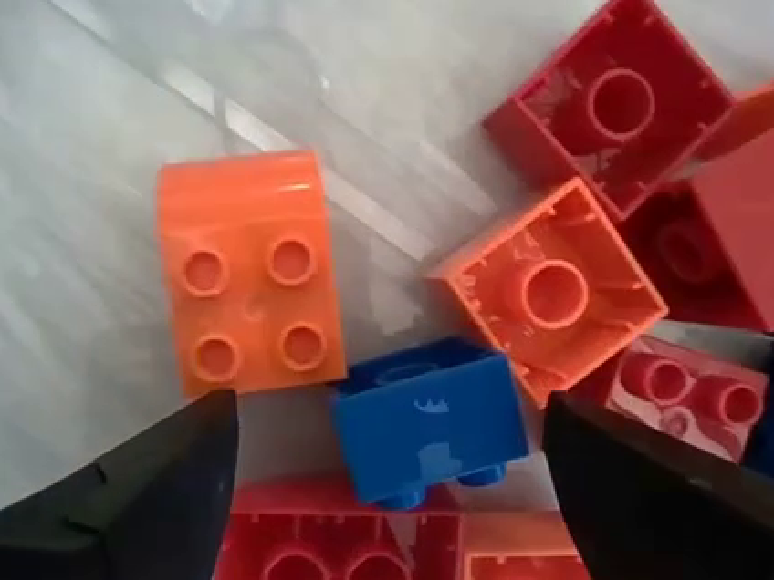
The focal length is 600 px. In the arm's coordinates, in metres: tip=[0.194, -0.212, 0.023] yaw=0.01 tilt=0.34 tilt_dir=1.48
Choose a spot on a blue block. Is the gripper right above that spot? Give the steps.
Blue block: at (429, 422)
Spot straight below the gripper: (390, 425)
Offset right in the image ≈ 0.007 m
Offset up in the image ≈ 0.001 m
Image right, in the arm's axes = (cos(yaw), sin(yaw)) = (cos(0.01), sin(0.01)) = (1.000, 0.010)
Image up, in the arm's axes = (-sin(yaw), cos(yaw)) = (-0.010, 1.000)
Move = offset right × image right + offset up × image up = 0.007 × (1.000, 0.010) + 0.001 × (-0.010, 1.000) = (0.007, 0.001) m
New position = tip + move = (0.194, -0.212) + (0.007, 0.001) = (0.201, -0.211) m
Length of the move = √(0.007² + 0.001²) = 0.007 m
Lined up (within 0.02 m)? 0.007 < 0.02, so yes
